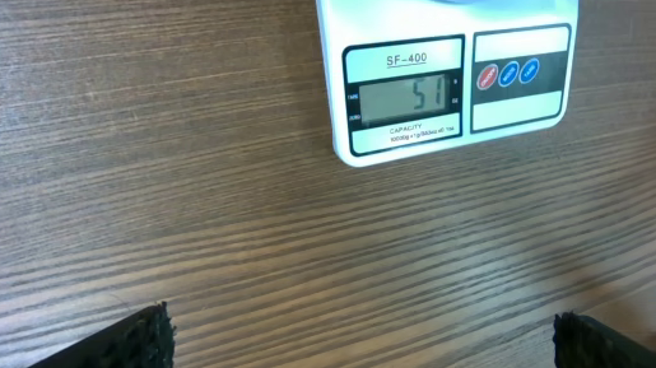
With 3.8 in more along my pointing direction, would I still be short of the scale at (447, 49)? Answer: Yes.
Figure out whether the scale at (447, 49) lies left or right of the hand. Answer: Right for the scale at (447, 49).
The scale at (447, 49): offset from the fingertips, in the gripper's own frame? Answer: You'd move 1.5 in to the right, 1.6 in up and 6.0 in forward.
